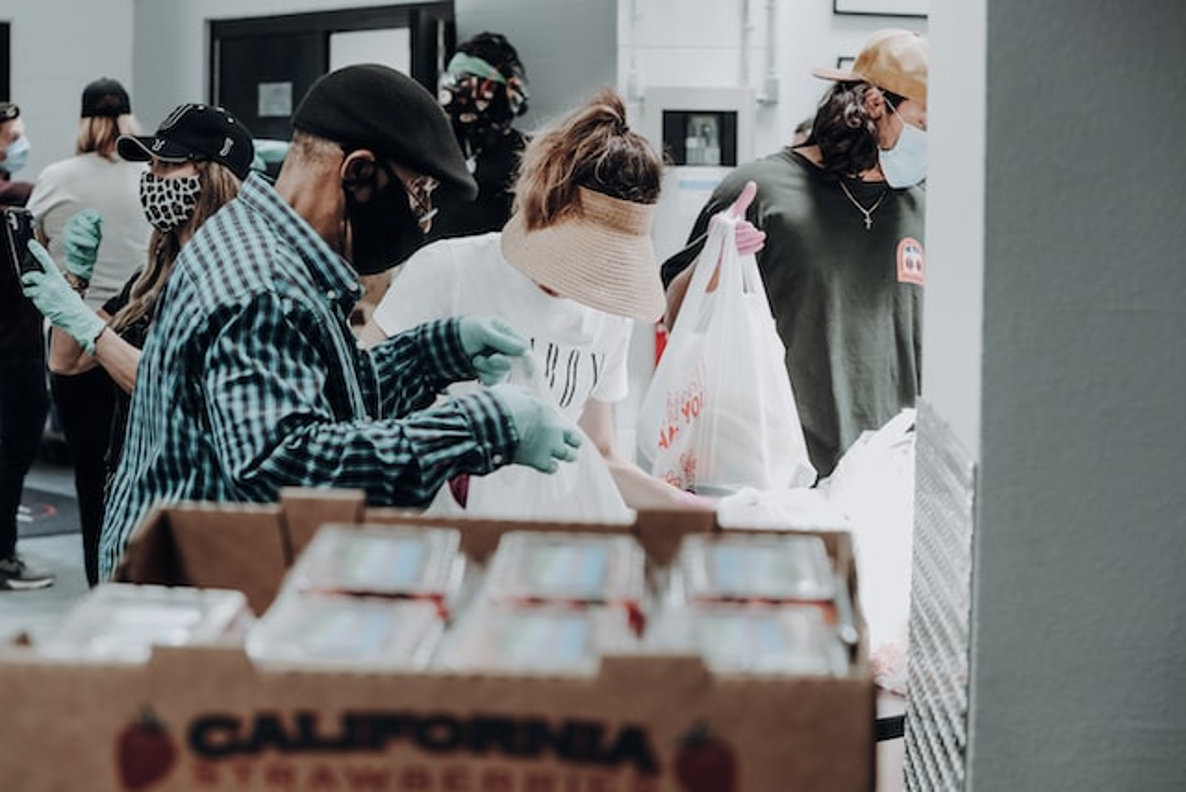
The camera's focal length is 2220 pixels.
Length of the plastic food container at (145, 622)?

The true length of the plastic food container at (145, 622), not its pixel size, is 0.18 m.

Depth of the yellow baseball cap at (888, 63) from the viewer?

The yellow baseball cap at (888, 63) has a depth from the camera of 4.02 m.

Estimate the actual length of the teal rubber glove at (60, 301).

The longest visible dimension of the teal rubber glove at (60, 301) is 0.24 m.

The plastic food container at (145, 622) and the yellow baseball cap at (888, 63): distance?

The plastic food container at (145, 622) and the yellow baseball cap at (888, 63) sit about 2.41 m from each other.

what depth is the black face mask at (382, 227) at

The camera's distance to the black face mask at (382, 227) comes out to 2.78 m.

